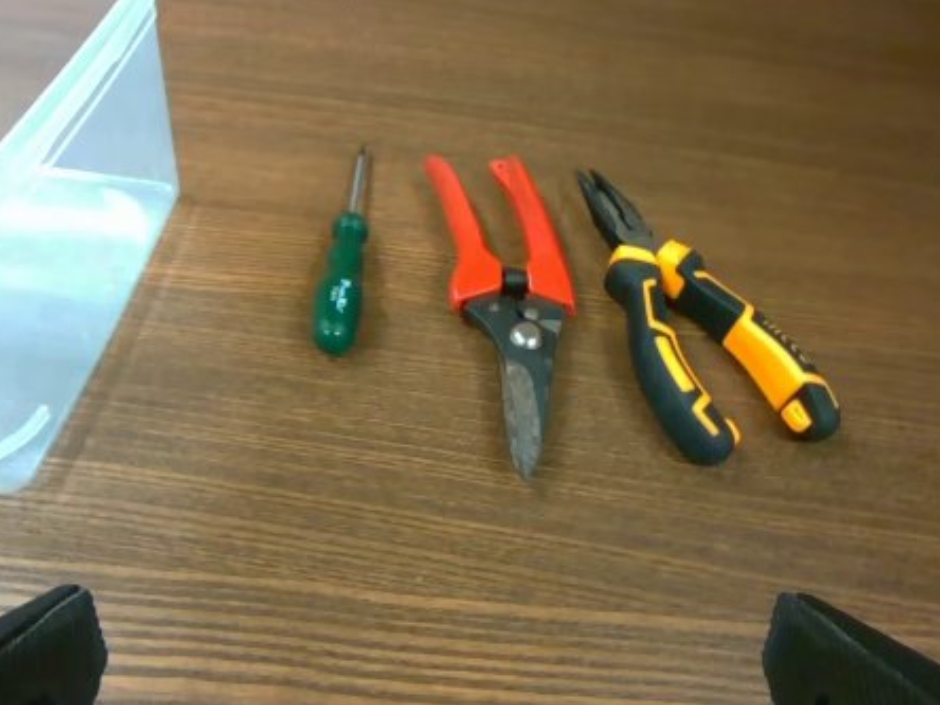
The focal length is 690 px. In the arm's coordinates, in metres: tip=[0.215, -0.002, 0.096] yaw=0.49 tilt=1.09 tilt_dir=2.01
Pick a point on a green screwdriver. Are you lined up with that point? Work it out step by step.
Green screwdriver: at (337, 291)
Where the gripper would land if lowered vertically: below the picture
Offset right in the picture ~ -0.029 m
Offset up in the picture ~ 0.155 m
Picture right, in the arm's axes = (cos(yaw), sin(yaw)) = (cos(0.49), sin(0.49)) = (0.882, 0.471)
Picture up, in the arm's axes = (-sin(yaw), cos(yaw)) = (-0.471, 0.882)
Move = offset right * picture right + offset up * picture up = -0.029 * (0.882, 0.471) + 0.155 * (-0.471, 0.882) = (-0.099, 0.123) m
New position = tip + move = (0.215, -0.002) + (-0.099, 0.123) = (0.116, 0.121) m
Length of the move = sqrt((-0.099)**2 + 0.123**2) = 0.158 m
Lined up (within 0.02 m)? 0.158 >= 0.02, so no
